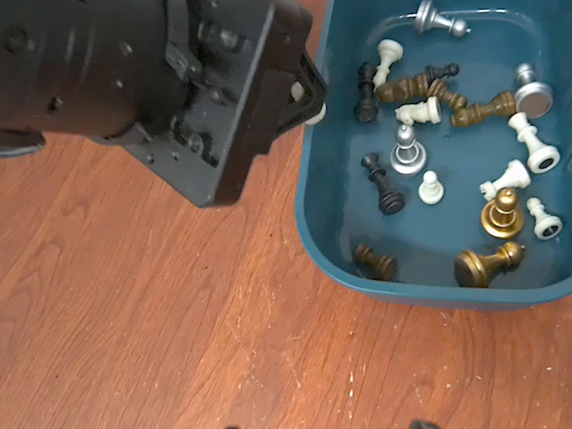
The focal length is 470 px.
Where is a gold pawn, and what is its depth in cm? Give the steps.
Pixel: (475, 267)
Edge pixels: (454, 273), (522, 258)
Span in the image = sqrt((522 - 454)^2 + (273 - 258)^2) = 70 px
True span ≈ 4.1 cm
Distance from the camera = focal length * true span / span in the image = 470 * 4.1 / 70 = 27.5 cm
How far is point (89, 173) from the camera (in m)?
0.394
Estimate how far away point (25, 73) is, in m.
0.117
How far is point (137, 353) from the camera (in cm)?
31.7
